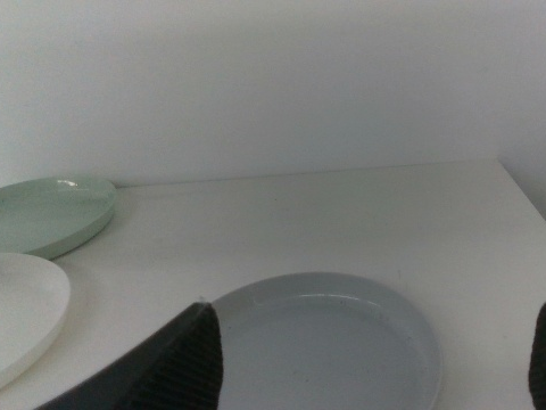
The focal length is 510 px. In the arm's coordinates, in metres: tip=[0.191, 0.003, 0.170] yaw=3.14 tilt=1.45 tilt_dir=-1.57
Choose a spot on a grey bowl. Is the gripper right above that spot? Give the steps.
Grey bowl: pixel (315, 330)
Spot straight below the gripper: below the image
Error right in the image ≈ -0.037 m
Error up in the image ≈ 0.205 m
Image right, in the arm's axes = (cos(yaw), sin(yaw)) = (cos(3.14), sin(3.14)) = (-1.000, 0.002)
Image up, in the arm's axes = (-sin(yaw), cos(yaw)) = (-0.002, -1.000)
Move = error right × image right + error up × image up = -0.037 × (-1.000, 0.002) + 0.205 × (-0.002, -1.000) = (0.037, -0.205) m
New position = tip + move = (0.191, 0.003) + (0.037, -0.205) = (0.228, -0.202) m
Distance to move = √(0.037² + (-0.205)²) = 0.208 m
Lined up (within 0.02 m)? 0.208 ≥ 0.02, so no
